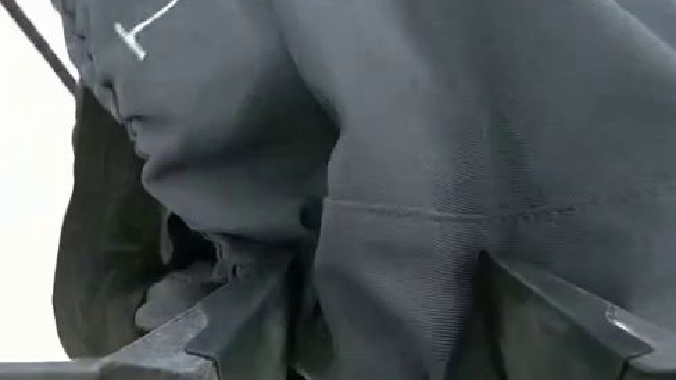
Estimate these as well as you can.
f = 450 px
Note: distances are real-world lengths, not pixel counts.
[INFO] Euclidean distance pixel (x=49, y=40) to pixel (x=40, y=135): 0.047 meters
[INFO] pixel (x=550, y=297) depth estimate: 0.077 meters
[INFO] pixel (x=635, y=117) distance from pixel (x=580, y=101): 0.012 meters
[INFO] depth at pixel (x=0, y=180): 0.170 meters
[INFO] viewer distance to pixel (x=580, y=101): 0.098 meters
